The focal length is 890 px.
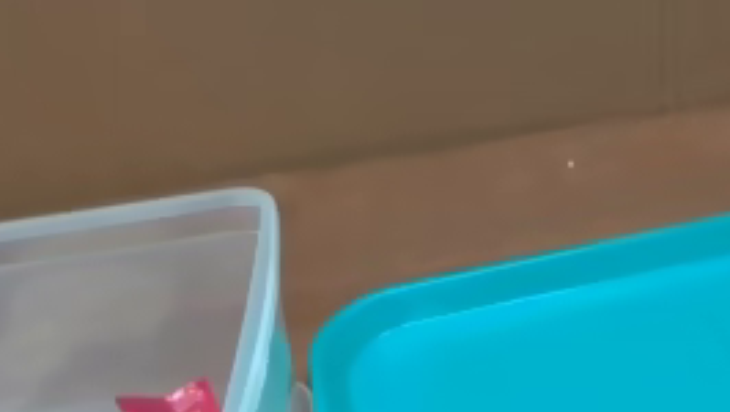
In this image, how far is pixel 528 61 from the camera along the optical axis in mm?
599

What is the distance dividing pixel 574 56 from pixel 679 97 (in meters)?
0.082

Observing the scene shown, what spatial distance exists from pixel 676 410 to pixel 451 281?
0.130 meters

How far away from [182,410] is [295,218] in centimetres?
23.4

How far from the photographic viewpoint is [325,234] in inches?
21.15

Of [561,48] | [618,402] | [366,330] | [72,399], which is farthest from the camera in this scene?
[561,48]

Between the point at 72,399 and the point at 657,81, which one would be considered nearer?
the point at 72,399

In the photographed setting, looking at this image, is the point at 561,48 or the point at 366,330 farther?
the point at 561,48

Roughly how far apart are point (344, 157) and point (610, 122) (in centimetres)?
18.6

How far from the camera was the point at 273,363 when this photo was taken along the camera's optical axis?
0.891 ft

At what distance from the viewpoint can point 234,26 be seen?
0.589 m

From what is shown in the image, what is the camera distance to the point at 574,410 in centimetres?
35.4

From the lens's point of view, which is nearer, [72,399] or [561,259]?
[72,399]

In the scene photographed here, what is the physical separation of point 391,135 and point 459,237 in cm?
14.2

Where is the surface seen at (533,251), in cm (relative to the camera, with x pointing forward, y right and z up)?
(47.6, 9.2, -2.5)

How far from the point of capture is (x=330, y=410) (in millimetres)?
374

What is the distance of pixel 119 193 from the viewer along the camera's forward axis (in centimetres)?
64.4

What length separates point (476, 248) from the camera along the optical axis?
490mm

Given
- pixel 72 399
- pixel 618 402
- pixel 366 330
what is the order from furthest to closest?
pixel 366 330, pixel 72 399, pixel 618 402

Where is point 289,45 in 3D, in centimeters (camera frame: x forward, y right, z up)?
(59.5, -4.8, 10.4)

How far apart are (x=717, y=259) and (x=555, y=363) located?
11.3 cm

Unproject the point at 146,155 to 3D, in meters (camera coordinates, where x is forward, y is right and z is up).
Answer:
(0.630, -0.149, 0.034)

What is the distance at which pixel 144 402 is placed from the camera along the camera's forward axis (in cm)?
34.5
